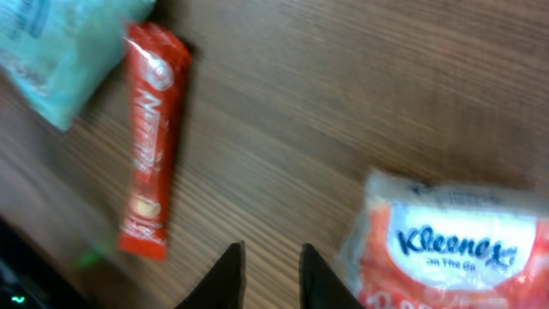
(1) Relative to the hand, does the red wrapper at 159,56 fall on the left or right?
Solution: Left.
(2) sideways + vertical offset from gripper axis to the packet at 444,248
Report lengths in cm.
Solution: 5.2 centimetres right / 1.1 centimetres up.
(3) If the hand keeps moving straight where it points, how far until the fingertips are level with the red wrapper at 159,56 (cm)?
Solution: 6.8 centimetres.
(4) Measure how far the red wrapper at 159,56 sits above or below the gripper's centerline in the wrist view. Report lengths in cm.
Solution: 5.8 centimetres up.
